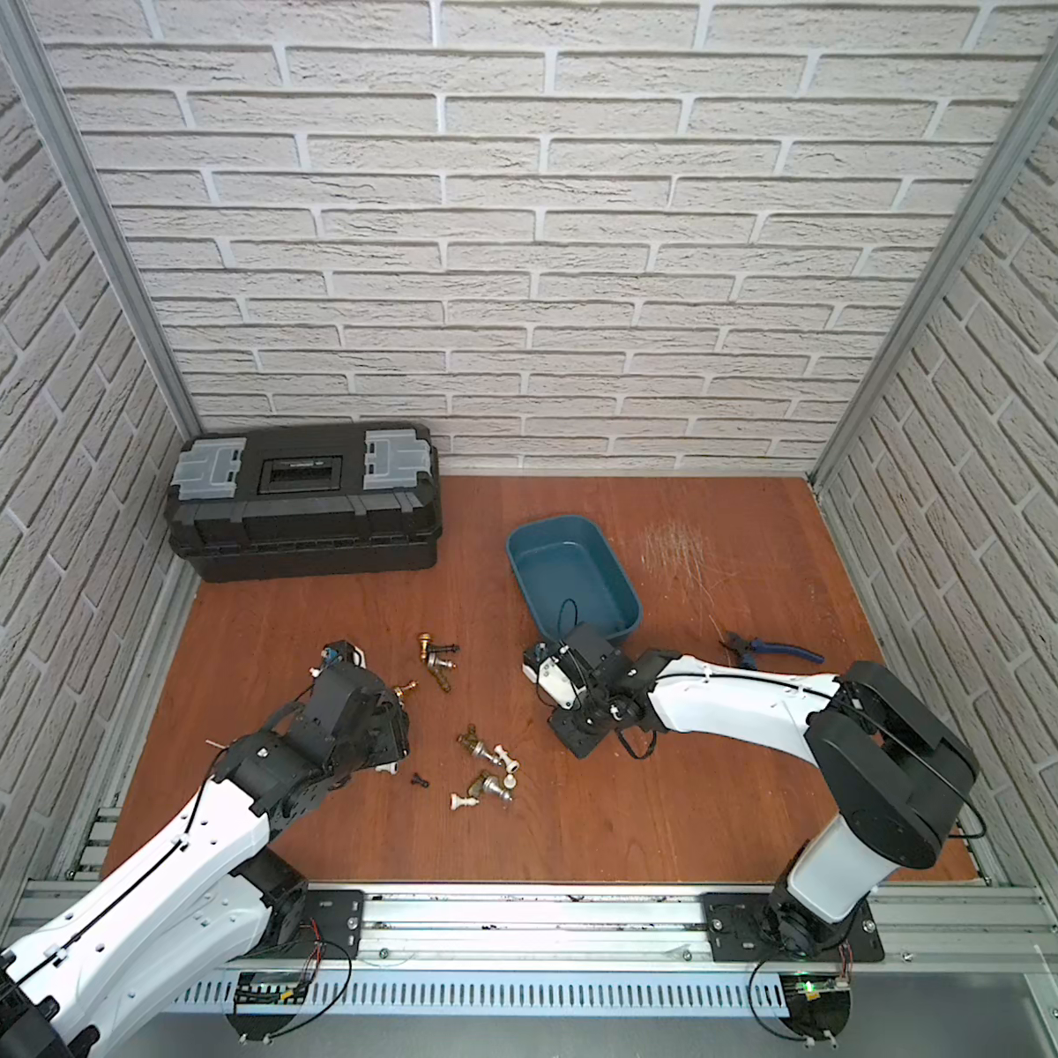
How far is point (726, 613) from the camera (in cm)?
104.0
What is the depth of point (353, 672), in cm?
65.3
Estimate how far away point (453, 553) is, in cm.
111.2
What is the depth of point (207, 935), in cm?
57.8
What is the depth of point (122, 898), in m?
0.459
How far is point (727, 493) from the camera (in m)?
1.224
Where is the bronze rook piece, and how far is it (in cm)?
(474, 789), 84.8 cm
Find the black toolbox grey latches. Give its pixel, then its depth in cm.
(331, 496), 95.5 cm
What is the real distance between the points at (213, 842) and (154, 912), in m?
0.058
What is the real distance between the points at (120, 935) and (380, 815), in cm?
42.3
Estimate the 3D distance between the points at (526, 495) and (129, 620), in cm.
69.9
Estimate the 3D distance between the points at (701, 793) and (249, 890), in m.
0.572
